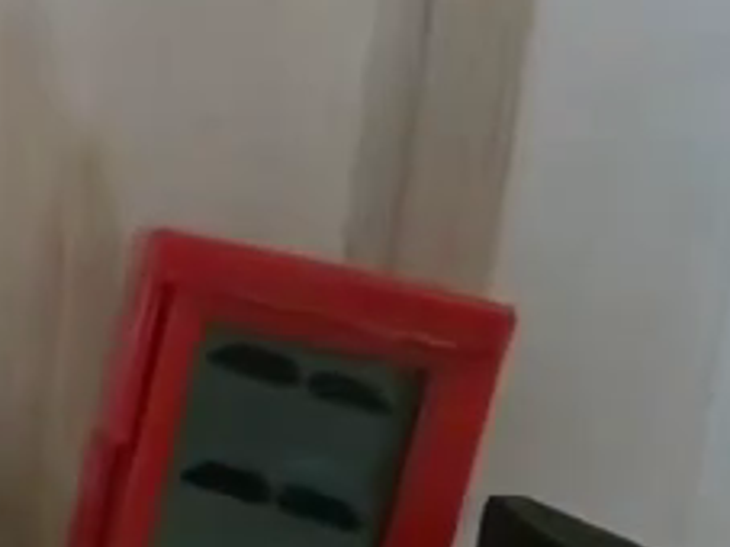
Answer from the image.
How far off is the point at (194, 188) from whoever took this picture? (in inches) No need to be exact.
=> 4
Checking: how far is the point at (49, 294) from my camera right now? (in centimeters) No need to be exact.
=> 11
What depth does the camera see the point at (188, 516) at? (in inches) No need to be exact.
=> 4
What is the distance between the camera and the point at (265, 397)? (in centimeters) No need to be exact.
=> 10
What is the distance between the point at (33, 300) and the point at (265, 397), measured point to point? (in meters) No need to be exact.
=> 0.03
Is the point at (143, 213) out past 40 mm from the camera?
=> yes
